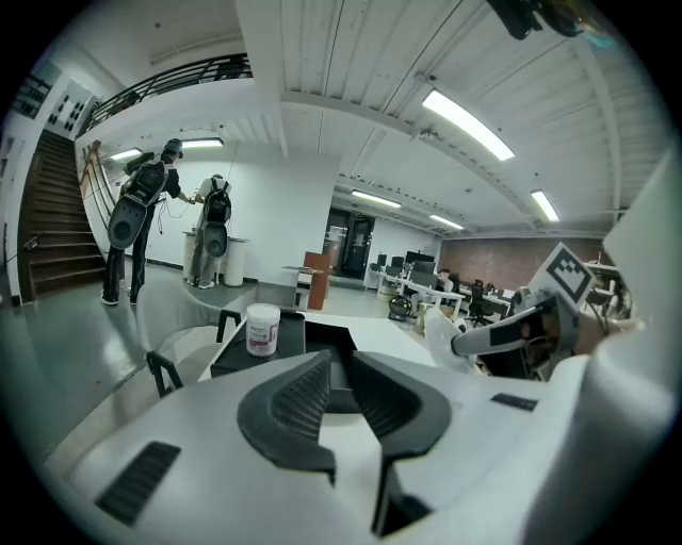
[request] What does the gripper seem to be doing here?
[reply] Possibly getting ready to pick something up
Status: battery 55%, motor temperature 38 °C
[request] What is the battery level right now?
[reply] 55%
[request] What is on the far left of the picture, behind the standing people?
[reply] A dark staircase
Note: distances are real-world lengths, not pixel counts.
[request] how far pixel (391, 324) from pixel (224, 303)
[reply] 1.82 m
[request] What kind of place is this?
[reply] It looks like a large open office or workshop with white walls and a high ceiling.
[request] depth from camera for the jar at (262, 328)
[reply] 0.23 m
